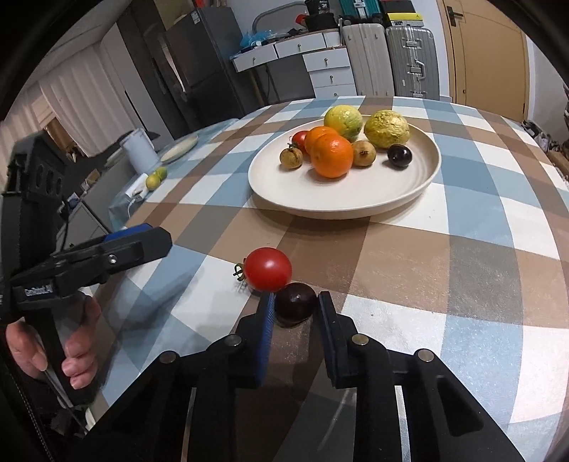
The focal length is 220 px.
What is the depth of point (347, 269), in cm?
15.4
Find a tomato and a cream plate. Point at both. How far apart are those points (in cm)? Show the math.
Tomato: at (267, 270), depth ≈ 13.8 cm
Cream plate: at (378, 188), depth ≈ 19.5 cm
Gap across the image ≈ 12.1 cm
Depth gap = 19.5 − 13.8 = 5.7 cm
Distance = √(gap across the image² + depth gap²) = √(12.1² + 5.7²) = 13.4 cm
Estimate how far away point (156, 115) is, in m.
2.486
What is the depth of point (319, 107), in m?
0.424
